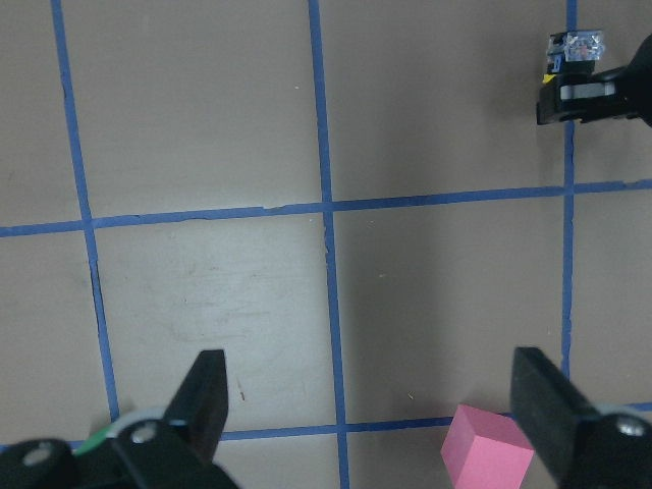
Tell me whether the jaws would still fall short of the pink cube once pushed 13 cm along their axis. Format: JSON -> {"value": true}
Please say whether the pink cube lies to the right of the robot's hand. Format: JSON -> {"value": true}
